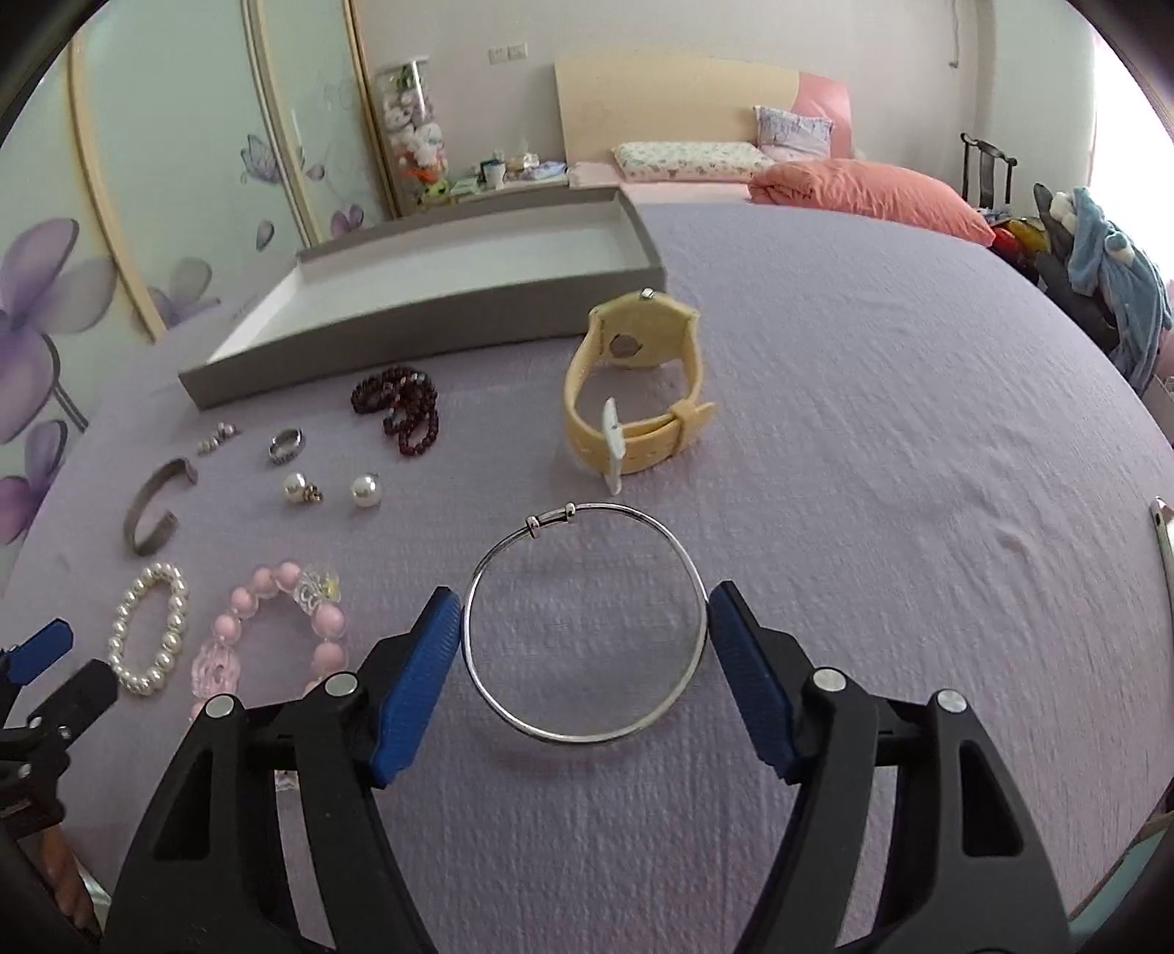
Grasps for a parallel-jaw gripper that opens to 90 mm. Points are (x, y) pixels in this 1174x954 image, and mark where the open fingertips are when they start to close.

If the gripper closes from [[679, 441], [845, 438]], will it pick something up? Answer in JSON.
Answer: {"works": false, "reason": "finger_hits_object"}

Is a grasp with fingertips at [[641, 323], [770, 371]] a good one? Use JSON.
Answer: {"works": false, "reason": "slips"}

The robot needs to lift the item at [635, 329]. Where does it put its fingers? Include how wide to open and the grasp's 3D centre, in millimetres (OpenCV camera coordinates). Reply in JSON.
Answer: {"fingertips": [[541, 407], [734, 398]], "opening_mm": 77, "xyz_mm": [21, -29, 173]}

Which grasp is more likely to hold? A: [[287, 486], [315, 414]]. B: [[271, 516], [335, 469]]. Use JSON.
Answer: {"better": "B", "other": "misses"}

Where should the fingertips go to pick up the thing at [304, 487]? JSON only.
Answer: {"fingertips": [[285, 540], [317, 451]]}

